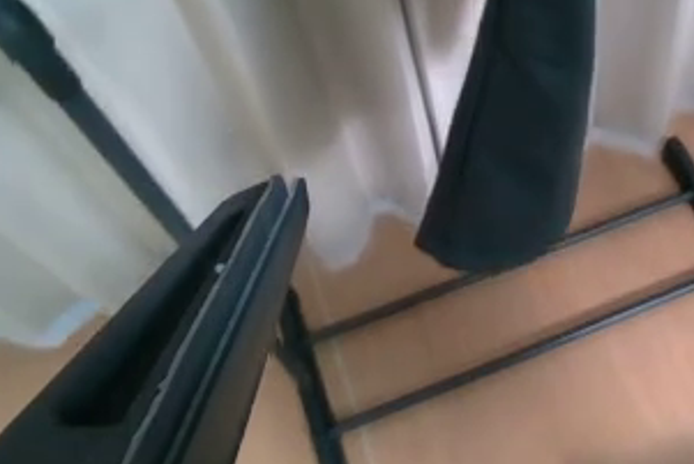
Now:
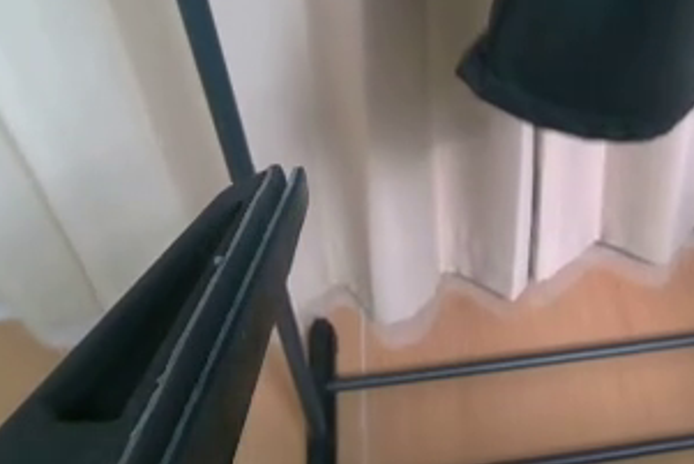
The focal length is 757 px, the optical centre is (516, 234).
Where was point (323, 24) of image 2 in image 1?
[219, 74]
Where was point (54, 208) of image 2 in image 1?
[12, 263]
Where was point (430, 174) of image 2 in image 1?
[342, 150]
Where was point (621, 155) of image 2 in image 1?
hidden
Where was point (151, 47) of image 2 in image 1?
[63, 126]
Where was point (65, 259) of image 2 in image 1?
[31, 290]
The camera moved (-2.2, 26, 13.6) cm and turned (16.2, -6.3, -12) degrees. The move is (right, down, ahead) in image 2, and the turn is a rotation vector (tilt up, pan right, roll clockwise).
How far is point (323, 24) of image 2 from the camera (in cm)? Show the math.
Match in image 1: (219, 74)
Lens distortion: small
Without the rotation = (219, 74) rotated by (-16.2, 6.3, 12) degrees = (333, 245)
Shift in y = 245 - 24 = 221 px
Pixels from centre = 245 - 234 = 11 px
Depth = (focal length * move down - pixels from centre * move ahead) / shift = (757 * 26 - 11 * 13.6) / 221 = (19682 - 149.6) / 221 = 19532.4 / 221 = 88.4 cm
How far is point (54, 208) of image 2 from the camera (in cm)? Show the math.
Match in image 1: (12, 263)
Lens distortion: small
Without the rotation = (12, 263) rotated by (-16.2, 6.3, 12) degrees = (94, 379)
Shift in y = 379 - 208 = 171 px
Pixels from centre = 379 - 234 = 145 px
Depth = (focal length * move down - pixels from centre * move ahead) / shift = (757 * 26 - 145 * 13.6) / 171 = (19682 - 1972) / 171 = 17710 / 171 = 103.6 cm
